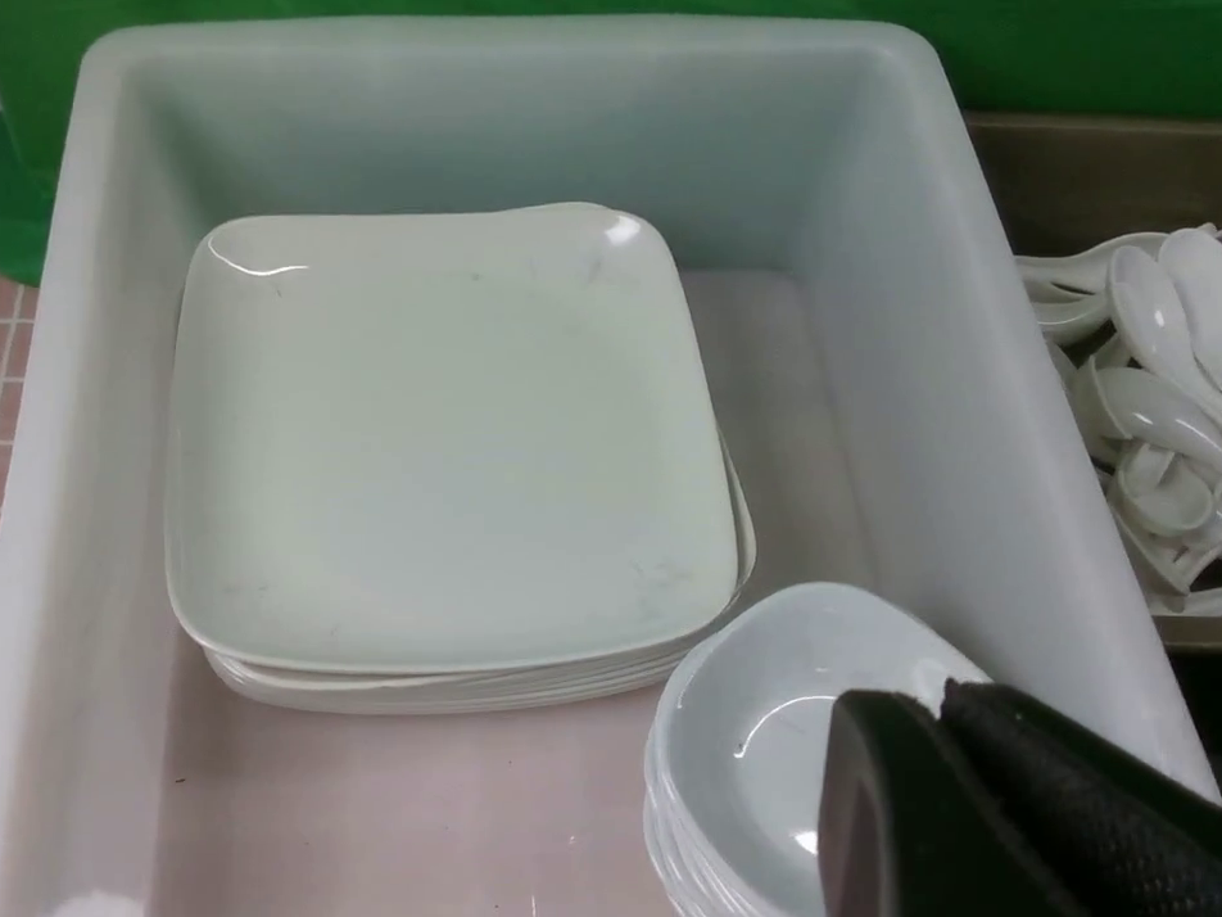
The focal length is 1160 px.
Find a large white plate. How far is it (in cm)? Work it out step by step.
Position in the image: (446, 438)
Edges: (167, 472), (726, 449)
Size in pixels = √((726 - 167)² + (472 - 449)²) = 559 px
True size ≈ 24.6 cm
Depth = focal length · true size / size in pixels = 1160 · 24.6 / 559 = 51.0 cm
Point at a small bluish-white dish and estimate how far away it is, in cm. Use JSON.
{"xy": [754, 718], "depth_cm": 44.9}
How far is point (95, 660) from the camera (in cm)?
44.1
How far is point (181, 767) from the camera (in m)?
0.512
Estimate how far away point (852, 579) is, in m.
0.573
